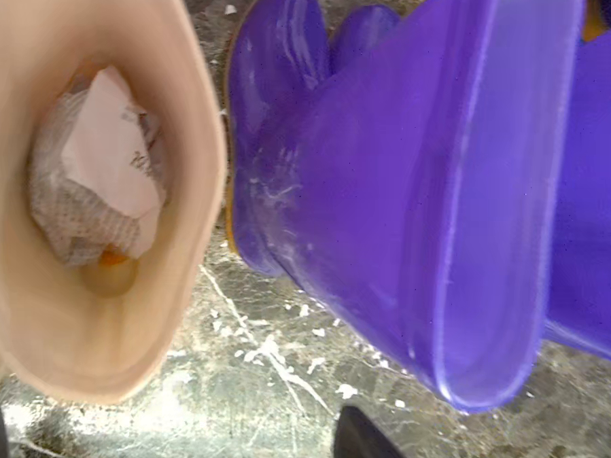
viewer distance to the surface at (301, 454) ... 45cm
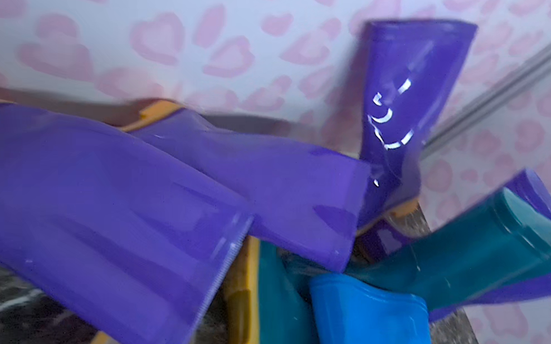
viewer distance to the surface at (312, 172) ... 44cm
